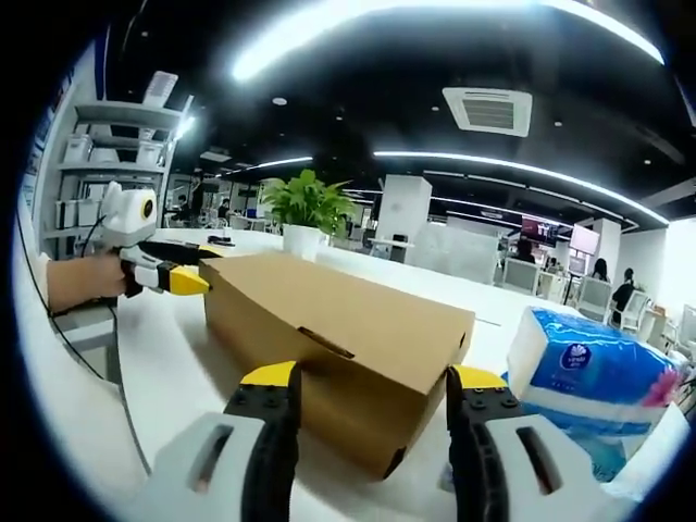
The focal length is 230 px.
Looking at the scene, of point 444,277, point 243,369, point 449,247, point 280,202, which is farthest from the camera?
point 449,247

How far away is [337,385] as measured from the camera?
0.11m

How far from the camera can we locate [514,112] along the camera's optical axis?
1.64 m

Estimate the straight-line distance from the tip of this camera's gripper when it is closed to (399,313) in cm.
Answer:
4.7

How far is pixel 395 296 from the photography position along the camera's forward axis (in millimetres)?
207

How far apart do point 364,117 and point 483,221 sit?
146.28 inches

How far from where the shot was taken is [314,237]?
81.9cm

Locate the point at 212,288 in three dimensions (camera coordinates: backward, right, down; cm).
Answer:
(-20.4, -16.6, 2.5)

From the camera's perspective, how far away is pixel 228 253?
27.35 inches

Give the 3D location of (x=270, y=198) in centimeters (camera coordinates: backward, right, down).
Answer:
(-79.5, -37.2, -25.8)

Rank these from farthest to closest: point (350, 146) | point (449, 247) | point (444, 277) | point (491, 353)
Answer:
1. point (350, 146)
2. point (449, 247)
3. point (444, 277)
4. point (491, 353)

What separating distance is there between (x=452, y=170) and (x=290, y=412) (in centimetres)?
528.3

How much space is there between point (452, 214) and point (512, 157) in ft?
8.09

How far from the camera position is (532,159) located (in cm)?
265.4

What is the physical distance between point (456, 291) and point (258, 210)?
5.32 m

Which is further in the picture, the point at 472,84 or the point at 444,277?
the point at 472,84

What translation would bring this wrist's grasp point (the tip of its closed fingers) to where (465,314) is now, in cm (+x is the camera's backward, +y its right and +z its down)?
(-5.1, 7.3, -1.4)

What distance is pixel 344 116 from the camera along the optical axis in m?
2.90

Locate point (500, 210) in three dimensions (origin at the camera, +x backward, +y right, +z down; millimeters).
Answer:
(-4812, 3275, -1357)

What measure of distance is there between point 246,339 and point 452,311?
0.583 ft

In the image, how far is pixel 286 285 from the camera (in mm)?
196

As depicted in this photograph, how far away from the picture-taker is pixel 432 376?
9.5cm

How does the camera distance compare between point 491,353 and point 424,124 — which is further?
point 424,124

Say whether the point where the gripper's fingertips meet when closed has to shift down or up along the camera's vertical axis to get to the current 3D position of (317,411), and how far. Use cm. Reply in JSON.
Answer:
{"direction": "down", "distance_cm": 4.0}

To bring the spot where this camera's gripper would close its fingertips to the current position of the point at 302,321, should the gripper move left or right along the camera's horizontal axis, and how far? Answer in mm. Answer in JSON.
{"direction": "left", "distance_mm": 51}

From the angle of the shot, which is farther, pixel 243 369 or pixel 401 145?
pixel 401 145

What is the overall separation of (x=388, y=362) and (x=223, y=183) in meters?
6.51
